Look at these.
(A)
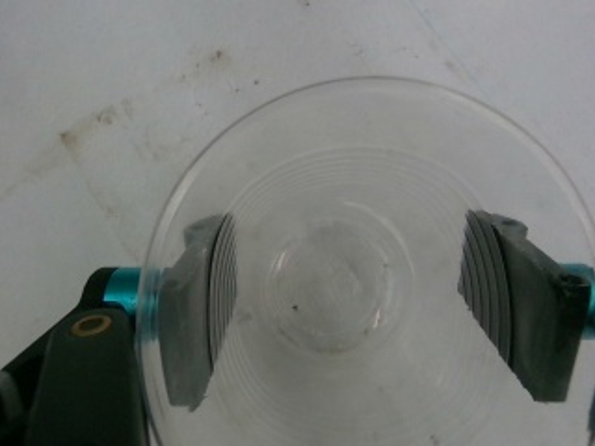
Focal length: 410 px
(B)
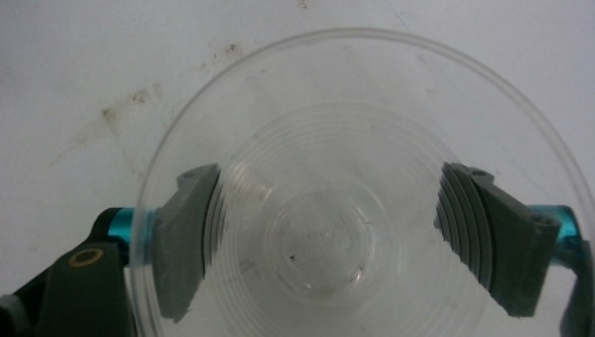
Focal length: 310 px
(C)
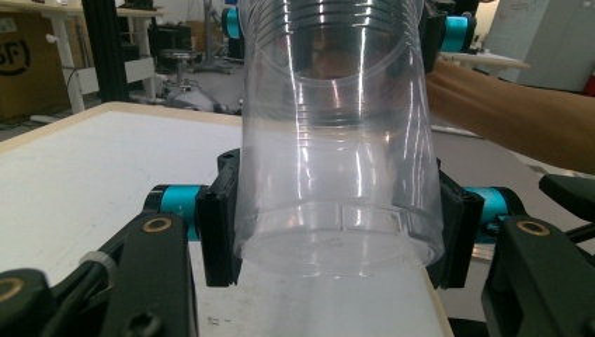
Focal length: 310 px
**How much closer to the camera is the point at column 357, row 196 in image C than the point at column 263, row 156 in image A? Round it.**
9 cm

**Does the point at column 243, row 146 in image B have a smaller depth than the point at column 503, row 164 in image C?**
yes

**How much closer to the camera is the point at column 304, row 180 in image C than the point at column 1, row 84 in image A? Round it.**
9 cm

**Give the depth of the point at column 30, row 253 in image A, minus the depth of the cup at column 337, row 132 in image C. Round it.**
7 cm

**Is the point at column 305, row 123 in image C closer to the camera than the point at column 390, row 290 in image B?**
yes

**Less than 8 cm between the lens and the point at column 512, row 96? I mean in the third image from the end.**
no

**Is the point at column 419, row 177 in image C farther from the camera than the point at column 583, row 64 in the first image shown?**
no

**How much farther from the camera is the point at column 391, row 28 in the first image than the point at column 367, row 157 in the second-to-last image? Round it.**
3 cm

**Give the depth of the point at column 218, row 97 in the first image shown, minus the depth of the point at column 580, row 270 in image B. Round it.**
10 cm

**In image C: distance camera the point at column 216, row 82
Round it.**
345 cm

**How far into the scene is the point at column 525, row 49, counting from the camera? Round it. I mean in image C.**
401 cm

